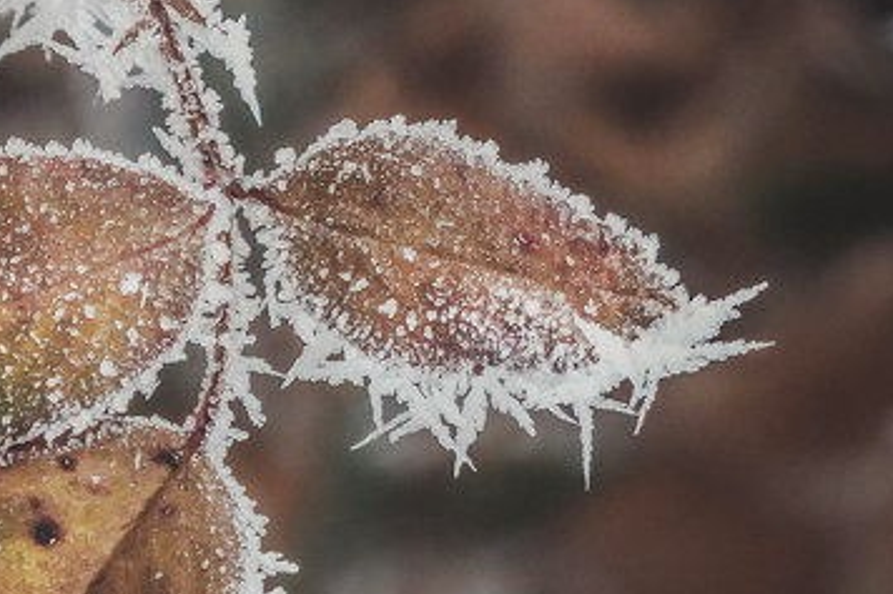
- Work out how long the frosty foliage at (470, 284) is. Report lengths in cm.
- close to 2.3 centimetres
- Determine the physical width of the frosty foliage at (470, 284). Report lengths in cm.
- 1.3 centimetres, roughly.
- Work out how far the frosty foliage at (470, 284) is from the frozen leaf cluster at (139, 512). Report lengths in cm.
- roughly 1.8 centimetres
